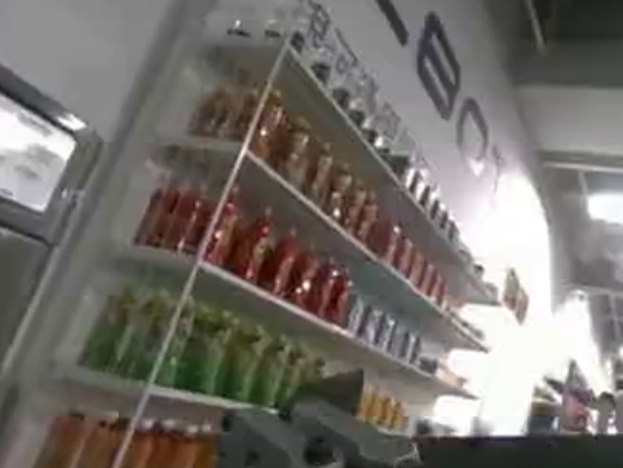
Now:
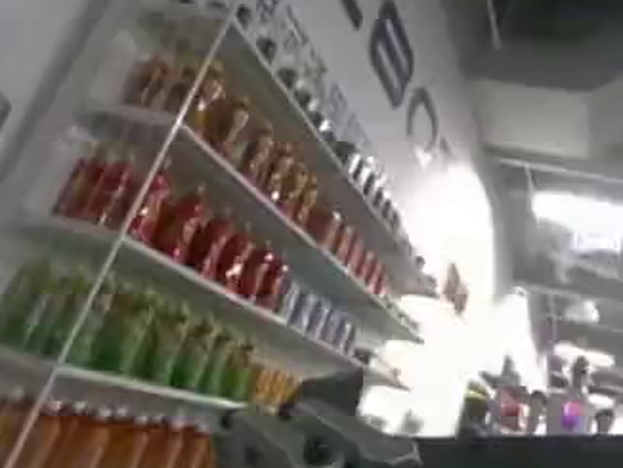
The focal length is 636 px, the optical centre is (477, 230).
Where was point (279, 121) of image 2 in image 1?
[336, 141]
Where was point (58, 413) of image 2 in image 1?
[150, 431]
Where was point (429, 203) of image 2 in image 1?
[484, 211]
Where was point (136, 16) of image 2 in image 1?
[198, 51]
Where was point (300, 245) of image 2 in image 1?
[363, 260]
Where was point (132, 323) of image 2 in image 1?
[212, 344]
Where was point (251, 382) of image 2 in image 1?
hidden
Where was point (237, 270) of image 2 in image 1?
[306, 287]
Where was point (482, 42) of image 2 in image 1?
[527, 49]
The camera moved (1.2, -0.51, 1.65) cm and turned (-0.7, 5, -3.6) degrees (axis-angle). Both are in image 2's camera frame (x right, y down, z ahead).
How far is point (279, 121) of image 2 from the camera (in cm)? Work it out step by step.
Same point in image 1: (336, 141)
Lens distortion: small
With the camera's turn undone = (336, 141) rotated by (0.7, -5, 3.6) degrees = (283, 120)
Disparity in x = 283 - 279 = 4 px, too small to triangulate
Estimated depth ≈ 219.4 cm
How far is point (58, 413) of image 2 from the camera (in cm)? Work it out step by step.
Same point in image 1: (150, 431)
Lens distortion: too large to triangulate
Estimated depth ≈ 150.7 cm
